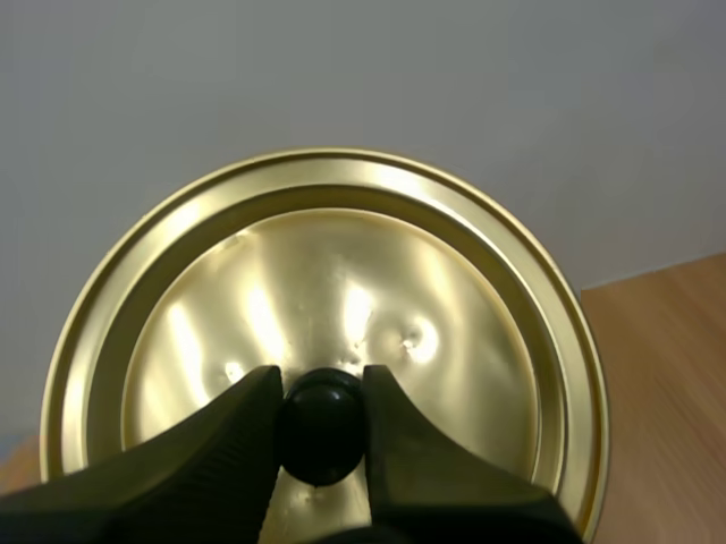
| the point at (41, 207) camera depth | 271 millimeters. |
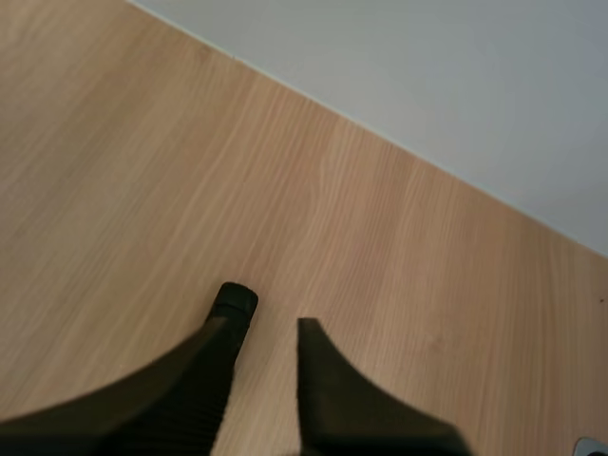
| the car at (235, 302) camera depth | 237 millimeters. |
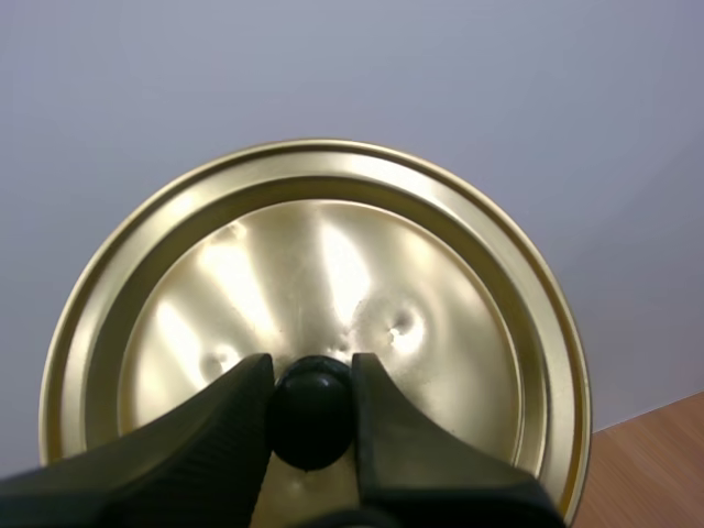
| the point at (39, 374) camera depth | 307 millimeters. |
